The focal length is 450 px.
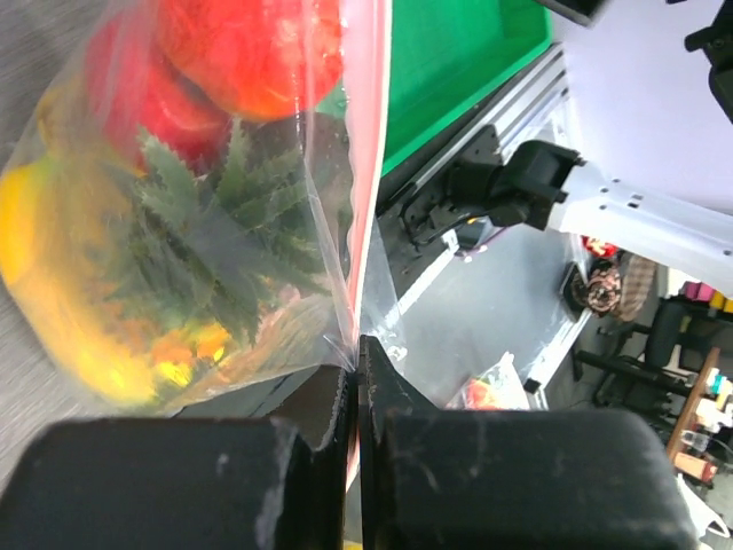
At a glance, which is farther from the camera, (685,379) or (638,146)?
(685,379)

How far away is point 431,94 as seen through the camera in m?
0.504

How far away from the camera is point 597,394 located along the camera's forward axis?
132.67 inches

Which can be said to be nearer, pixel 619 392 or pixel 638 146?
pixel 638 146

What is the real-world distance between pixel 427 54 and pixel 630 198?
0.859 feet

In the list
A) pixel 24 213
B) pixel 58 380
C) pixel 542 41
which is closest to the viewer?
pixel 24 213

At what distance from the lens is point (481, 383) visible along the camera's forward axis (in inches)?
27.92

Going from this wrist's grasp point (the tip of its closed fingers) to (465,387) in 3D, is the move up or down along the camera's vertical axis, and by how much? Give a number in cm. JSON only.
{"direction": "down", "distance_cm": 15.5}

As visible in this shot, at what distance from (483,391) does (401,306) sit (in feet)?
0.788

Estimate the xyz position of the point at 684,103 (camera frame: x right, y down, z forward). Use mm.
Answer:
(448, -246, 628)

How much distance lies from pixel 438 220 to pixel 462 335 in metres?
0.209

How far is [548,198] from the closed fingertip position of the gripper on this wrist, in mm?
362

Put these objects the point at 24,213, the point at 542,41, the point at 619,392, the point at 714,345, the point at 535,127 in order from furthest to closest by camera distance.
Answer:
the point at 619,392
the point at 714,345
the point at 535,127
the point at 542,41
the point at 24,213

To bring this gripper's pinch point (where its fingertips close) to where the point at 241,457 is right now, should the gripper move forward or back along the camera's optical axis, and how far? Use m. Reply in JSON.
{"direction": "back", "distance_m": 0.118}

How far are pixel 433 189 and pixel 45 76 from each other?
0.388 m

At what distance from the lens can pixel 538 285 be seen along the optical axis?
2.670 ft

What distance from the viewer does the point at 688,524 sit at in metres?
0.029

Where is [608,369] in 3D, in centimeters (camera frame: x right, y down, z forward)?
(170.1, 64.9, 314.9)

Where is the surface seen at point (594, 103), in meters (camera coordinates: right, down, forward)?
(0.364, -0.278, 0.714)

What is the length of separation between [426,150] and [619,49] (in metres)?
0.347

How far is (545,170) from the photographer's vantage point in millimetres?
457

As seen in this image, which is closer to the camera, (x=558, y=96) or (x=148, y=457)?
(x=148, y=457)

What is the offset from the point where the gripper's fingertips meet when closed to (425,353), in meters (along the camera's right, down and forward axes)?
(0.083, 0.087, 0.474)

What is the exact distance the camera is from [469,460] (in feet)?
0.103

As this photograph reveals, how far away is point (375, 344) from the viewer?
0.415 ft

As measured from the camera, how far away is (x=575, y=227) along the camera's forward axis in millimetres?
455

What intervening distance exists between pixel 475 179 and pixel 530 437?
51.7cm
